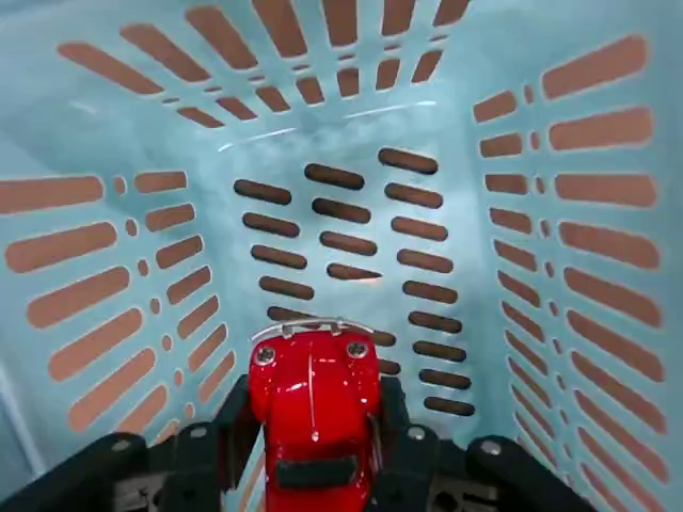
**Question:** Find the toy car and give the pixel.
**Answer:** (314,420)

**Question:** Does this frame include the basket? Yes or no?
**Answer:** Yes.

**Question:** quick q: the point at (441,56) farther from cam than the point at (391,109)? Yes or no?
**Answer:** No.

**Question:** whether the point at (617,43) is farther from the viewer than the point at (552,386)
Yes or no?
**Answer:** No.

